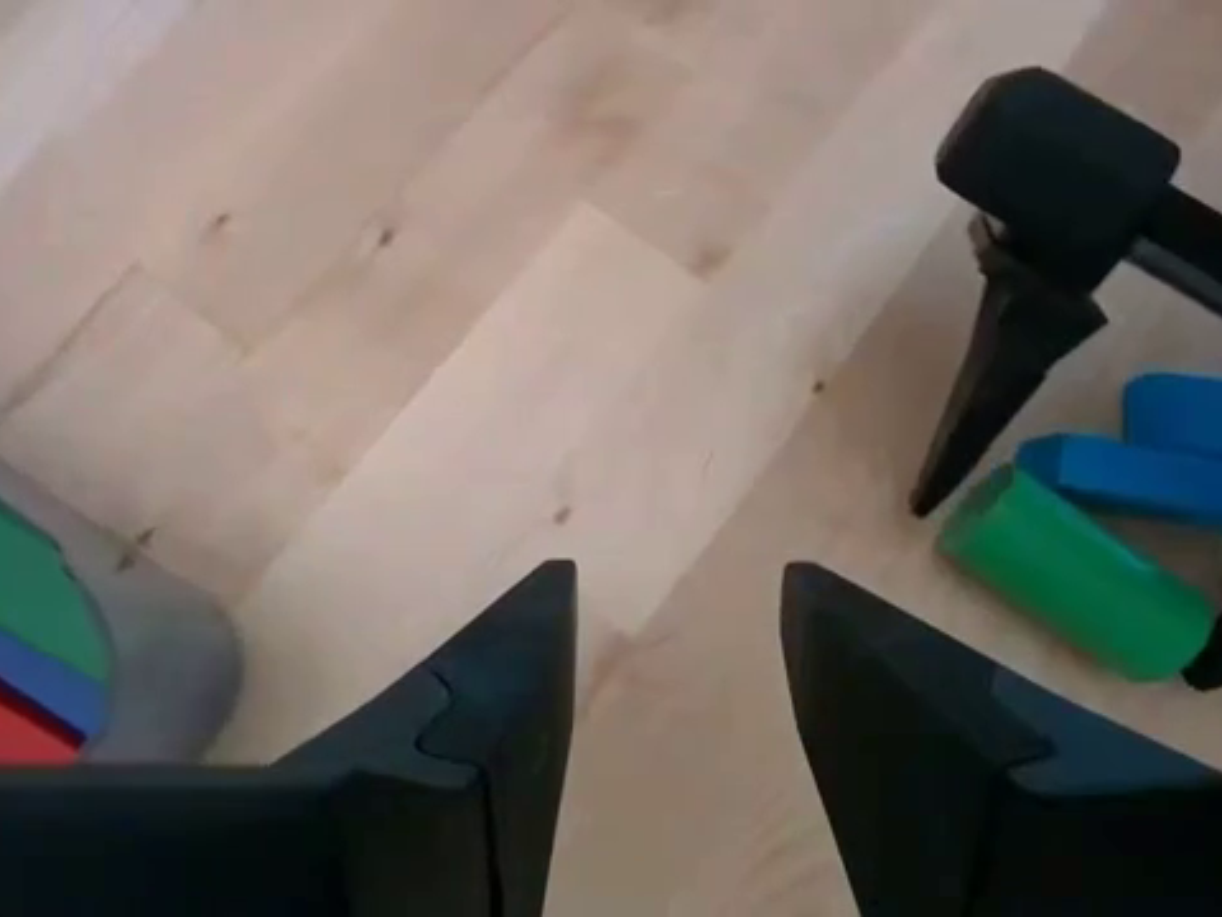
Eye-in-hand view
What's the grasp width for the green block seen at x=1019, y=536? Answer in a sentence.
The true width of the green block seen at x=1019, y=536 is 2.8 centimeters.
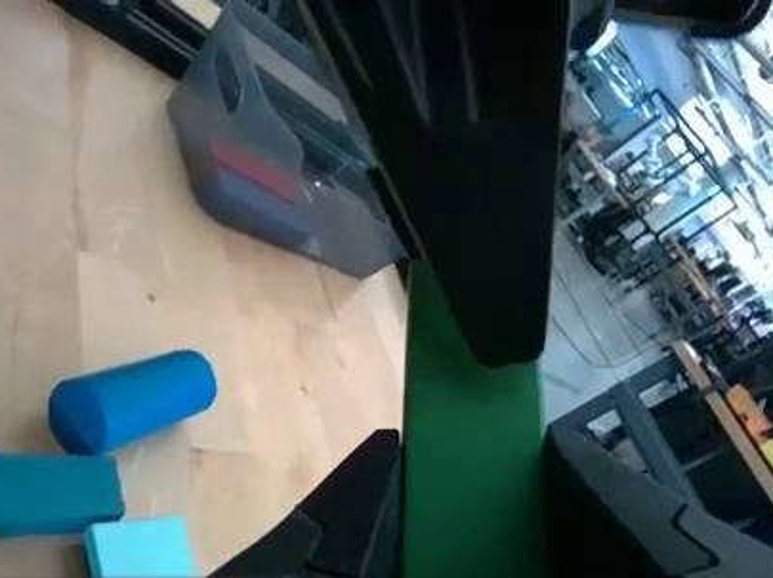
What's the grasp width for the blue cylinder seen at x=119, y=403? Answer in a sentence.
The true width of the blue cylinder seen at x=119, y=403 is 2.9 centimeters.
